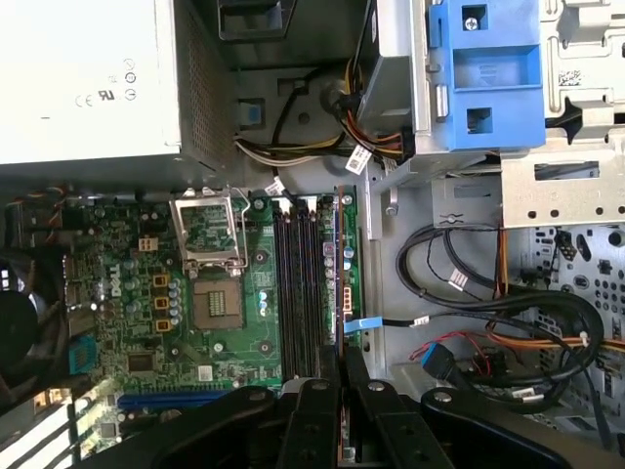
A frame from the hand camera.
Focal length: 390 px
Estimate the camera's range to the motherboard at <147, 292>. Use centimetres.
32.0
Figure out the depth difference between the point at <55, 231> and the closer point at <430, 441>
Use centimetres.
20.1
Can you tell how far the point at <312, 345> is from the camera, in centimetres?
31.5
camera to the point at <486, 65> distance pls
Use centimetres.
16.6
